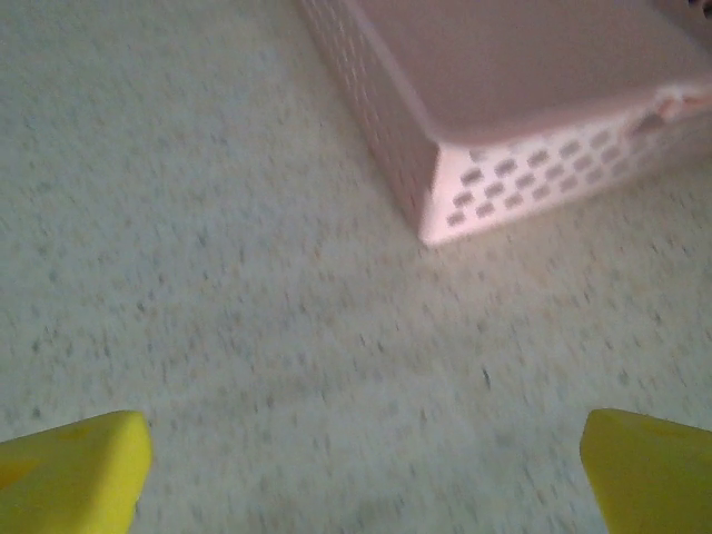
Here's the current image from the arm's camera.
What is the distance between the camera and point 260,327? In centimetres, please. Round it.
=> about 20 cm
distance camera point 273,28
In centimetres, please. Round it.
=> about 31 cm
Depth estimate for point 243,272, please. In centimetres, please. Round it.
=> about 21 cm
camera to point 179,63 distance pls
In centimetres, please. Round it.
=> about 29 cm
